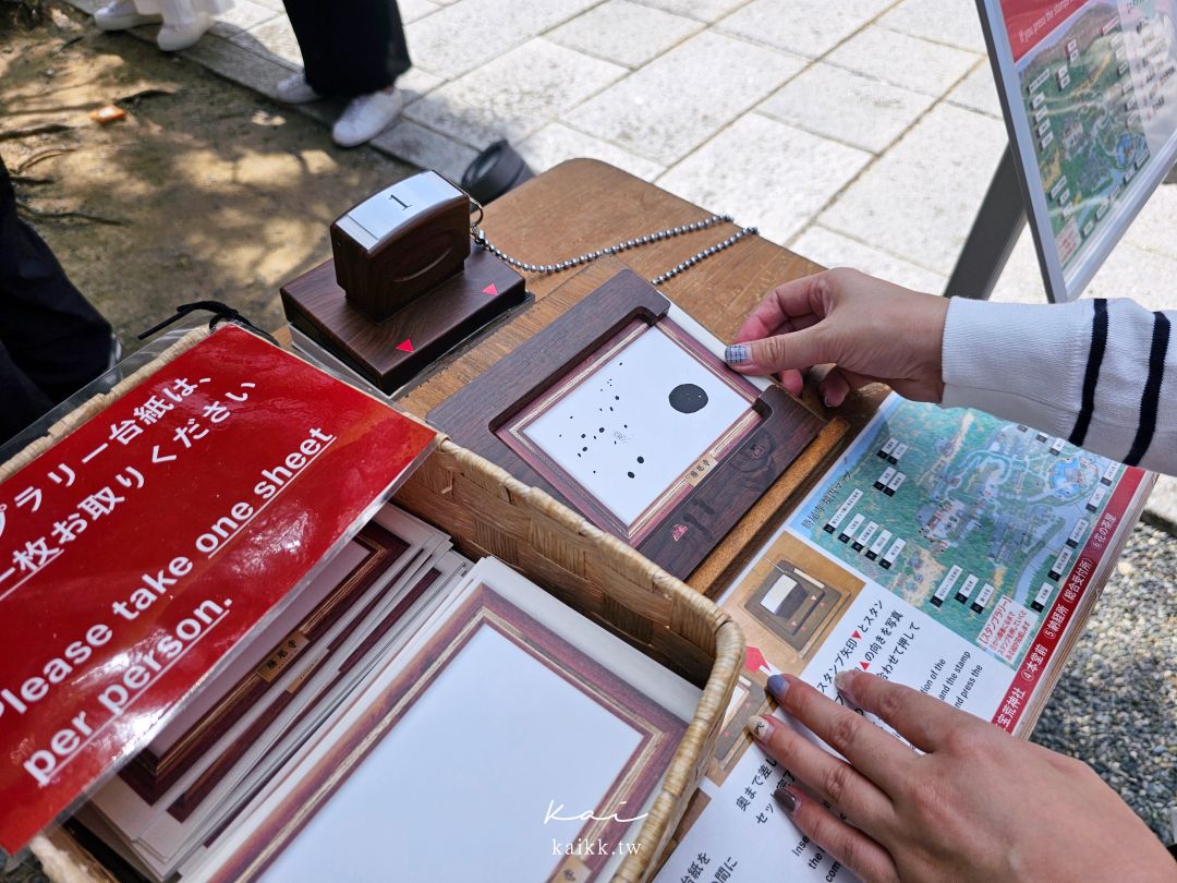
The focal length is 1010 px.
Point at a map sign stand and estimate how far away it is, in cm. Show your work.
Pixel: (990, 236)
Edge pixels: (968, 297), (1012, 150)
Size in pixels = √((1012 - 968)² + (297 - 150)²) = 153 px
Physical size ≈ 13.1 cm
Depth = focal length × physical size / size in pixels = 1010 × 13.1 / 153 = 86.5 cm
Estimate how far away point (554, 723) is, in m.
0.474
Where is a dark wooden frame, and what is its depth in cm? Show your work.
Pixel: (562, 358)
Edge pixels: (496, 365), (771, 485)
Size in pixels = √((771 - 496)² + (485 - 365)²) = 300 px
Physical size ≈ 18.4 cm
Depth = focal length × physical size / size in pixels = 1010 × 18.4 / 300 = 61.9 cm
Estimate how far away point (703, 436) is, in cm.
61.9
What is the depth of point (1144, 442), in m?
0.595
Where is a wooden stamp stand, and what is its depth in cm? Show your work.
Pixel: (401, 282)
Edge pixels: (312, 339), (470, 240)
Size in pixels = √((470 - 312)² + (339 - 240)²) = 186 px
Physical size ≈ 12.0 cm
Depth = focal length × physical size / size in pixels = 1010 × 12.0 / 186 = 65.2 cm
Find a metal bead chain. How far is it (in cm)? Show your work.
Pixel: (627, 248)
Edge pixels: (483, 248), (755, 231)
Size in pixels = √((755 - 483)² + (248 - 231)²) = 273 px
Physical size ≈ 20.9 cm
Depth = focal length × physical size / size in pixels = 1010 × 20.9 / 273 = 77.3 cm
